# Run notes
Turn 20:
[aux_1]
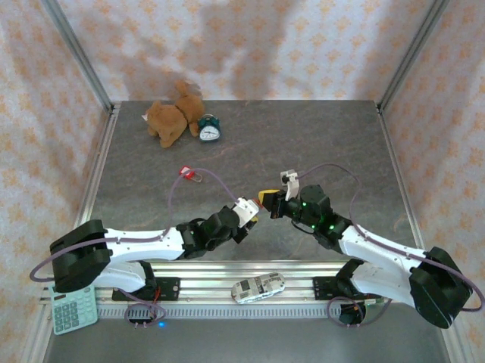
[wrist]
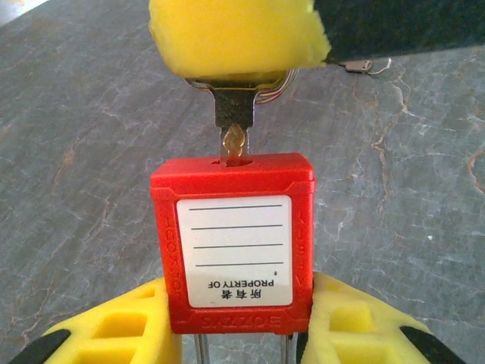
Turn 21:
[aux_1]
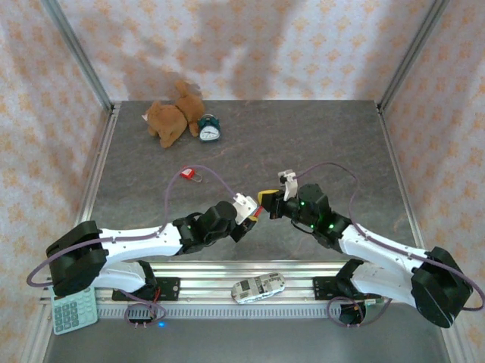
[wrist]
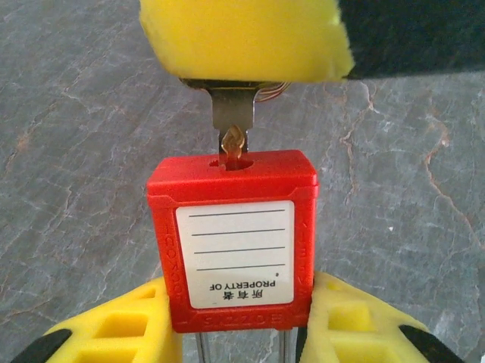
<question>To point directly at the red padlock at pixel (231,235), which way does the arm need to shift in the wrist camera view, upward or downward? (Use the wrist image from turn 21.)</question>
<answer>Up</answer>
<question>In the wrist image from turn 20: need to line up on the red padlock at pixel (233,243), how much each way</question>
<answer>0.1 inches left / 1.0 inches up</answer>
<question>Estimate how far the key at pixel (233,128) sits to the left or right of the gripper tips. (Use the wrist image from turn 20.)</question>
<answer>0.1 inches left</answer>
